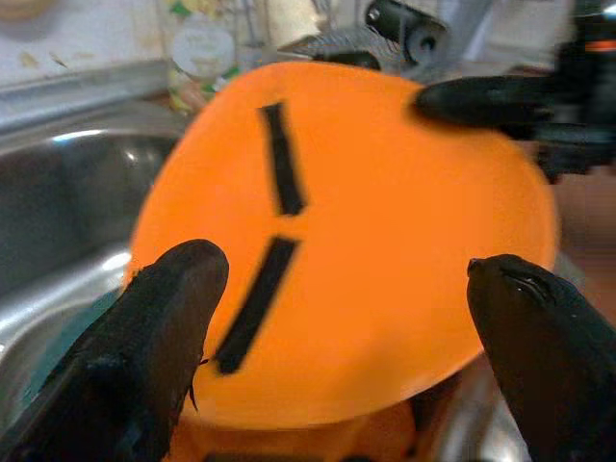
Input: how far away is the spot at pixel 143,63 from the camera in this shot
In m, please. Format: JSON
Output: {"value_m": 0.468}
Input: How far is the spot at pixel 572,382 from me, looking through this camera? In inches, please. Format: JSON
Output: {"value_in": 2.5}
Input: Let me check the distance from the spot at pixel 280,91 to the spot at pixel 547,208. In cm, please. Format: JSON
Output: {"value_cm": 18.4}
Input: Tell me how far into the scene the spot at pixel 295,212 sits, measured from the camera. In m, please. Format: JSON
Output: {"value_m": 0.231}
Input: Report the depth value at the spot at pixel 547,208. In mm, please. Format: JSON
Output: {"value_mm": 192}
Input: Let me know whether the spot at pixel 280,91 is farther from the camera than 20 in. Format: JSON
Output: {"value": false}
